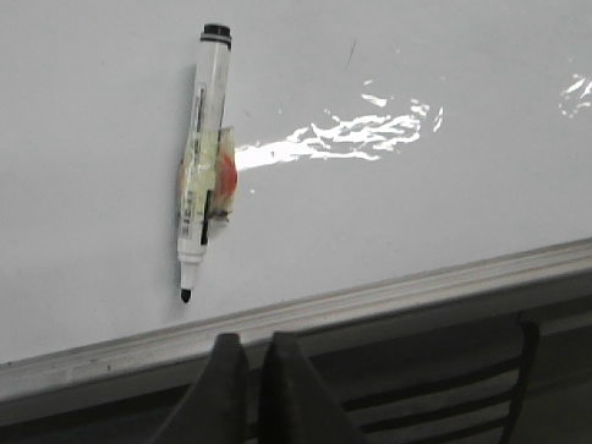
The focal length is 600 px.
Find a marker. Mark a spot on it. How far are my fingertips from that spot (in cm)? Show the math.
Where the fingertips would meet: at (252, 377), depth ≈ 11.6 cm
Marker: at (198, 171), depth ≈ 28.9 cm
Forward = object depth − fingertip depth = 28.9 − 11.6 = 17.3 cm
Right of the fingertips ≈ -2.7 cm
Down from the fingertips ≈ -4.9 cm
Distance = √(forward² + right² + down²) = √(17.3² + (-2.7)² + (-4.9)²) = 18.2 cm
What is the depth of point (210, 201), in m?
0.294
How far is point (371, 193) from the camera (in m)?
0.322
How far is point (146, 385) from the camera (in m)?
0.329
